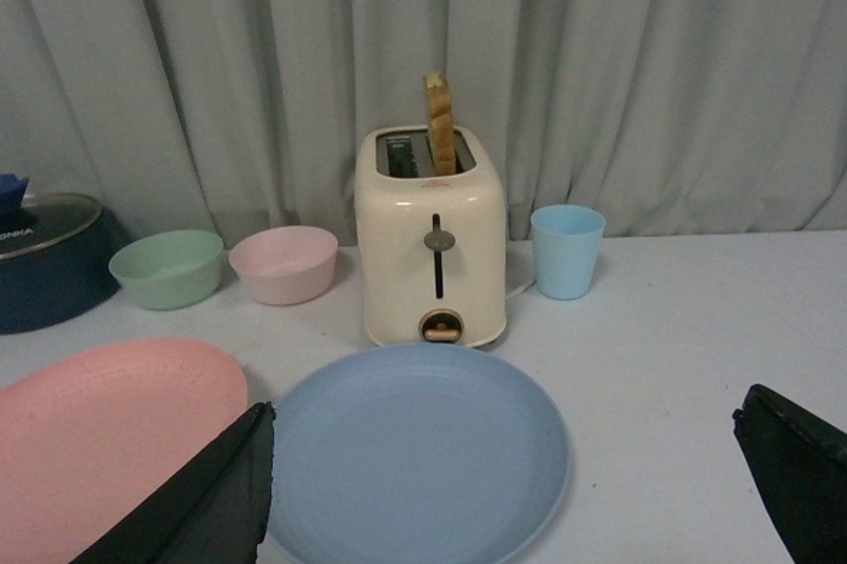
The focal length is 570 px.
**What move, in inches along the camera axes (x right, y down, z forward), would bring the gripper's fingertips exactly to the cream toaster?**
[-0.5, -2.4, 14.2]

